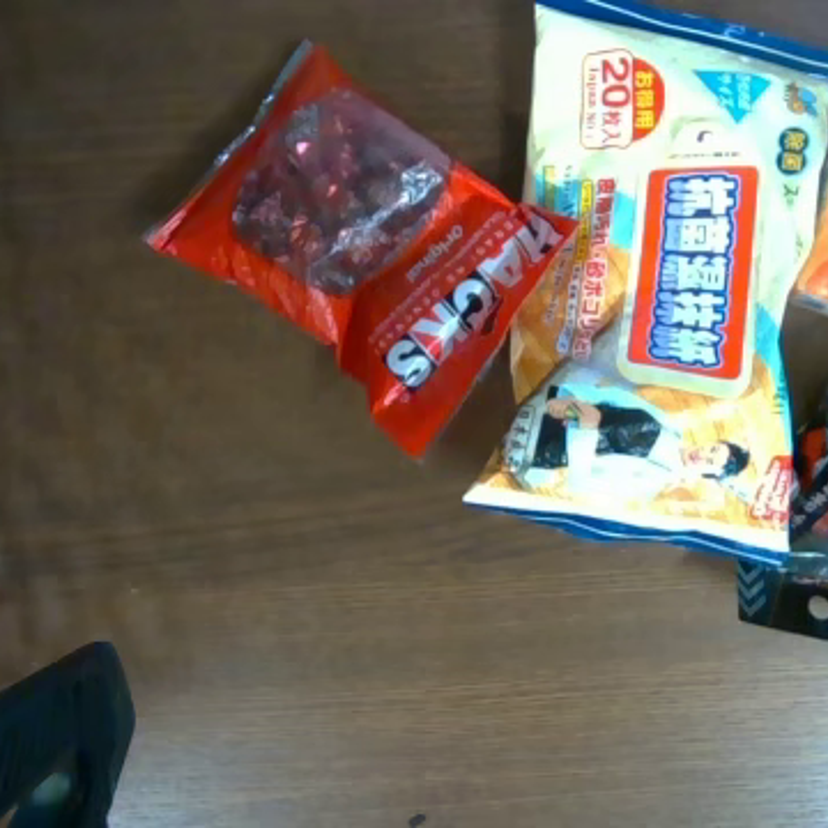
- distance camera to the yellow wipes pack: 0.296 m
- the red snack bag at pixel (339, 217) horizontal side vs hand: Left
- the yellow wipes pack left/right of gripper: Right
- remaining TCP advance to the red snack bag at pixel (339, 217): 0.233 m
